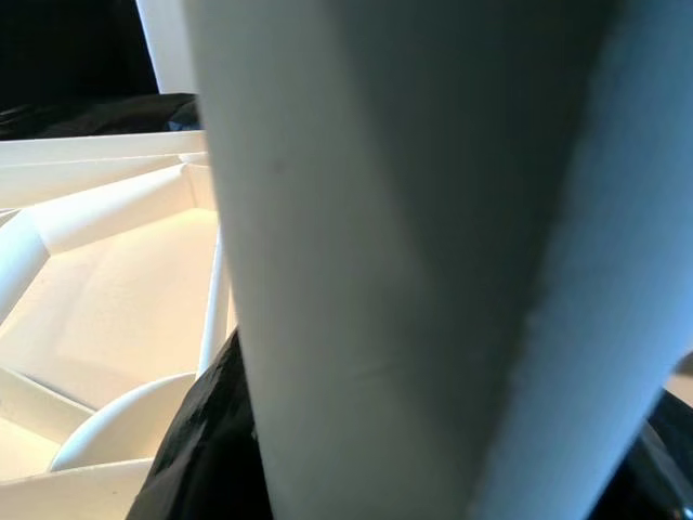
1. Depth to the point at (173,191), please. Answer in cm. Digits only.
27.5
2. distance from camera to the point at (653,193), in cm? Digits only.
4.6
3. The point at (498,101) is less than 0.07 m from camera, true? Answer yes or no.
yes
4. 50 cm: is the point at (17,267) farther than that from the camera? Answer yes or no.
no
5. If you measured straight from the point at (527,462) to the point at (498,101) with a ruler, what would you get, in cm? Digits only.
4.4
